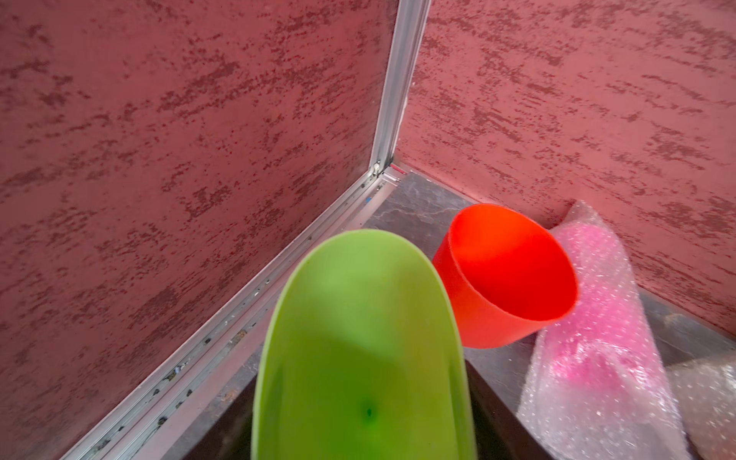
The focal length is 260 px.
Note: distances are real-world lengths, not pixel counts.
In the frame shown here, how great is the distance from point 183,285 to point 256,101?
180 millimetres

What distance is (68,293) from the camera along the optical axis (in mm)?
170

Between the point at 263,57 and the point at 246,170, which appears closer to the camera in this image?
the point at 263,57

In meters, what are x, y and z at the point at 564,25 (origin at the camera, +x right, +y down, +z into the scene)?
(0.230, -0.219, 0.296)

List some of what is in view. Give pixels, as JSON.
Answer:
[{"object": "light green goblet", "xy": [359, 338]}]

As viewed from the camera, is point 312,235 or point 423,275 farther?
point 312,235

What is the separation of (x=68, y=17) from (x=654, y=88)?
488 mm

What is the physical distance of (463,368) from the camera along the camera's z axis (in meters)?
0.08

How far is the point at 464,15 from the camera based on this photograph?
34.3 cm

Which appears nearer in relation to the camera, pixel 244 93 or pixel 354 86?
pixel 244 93

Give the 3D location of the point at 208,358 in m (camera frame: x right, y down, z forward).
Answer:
(-0.159, 0.124, 0.261)

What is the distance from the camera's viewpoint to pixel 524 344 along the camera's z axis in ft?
0.99

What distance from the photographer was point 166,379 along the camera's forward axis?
0.902ft

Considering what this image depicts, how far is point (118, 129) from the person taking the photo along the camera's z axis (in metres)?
0.15

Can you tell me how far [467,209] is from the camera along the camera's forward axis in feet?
0.59

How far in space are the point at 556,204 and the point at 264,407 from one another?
0.48 m

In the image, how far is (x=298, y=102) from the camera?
0.884 ft

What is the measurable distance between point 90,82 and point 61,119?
0.073 ft
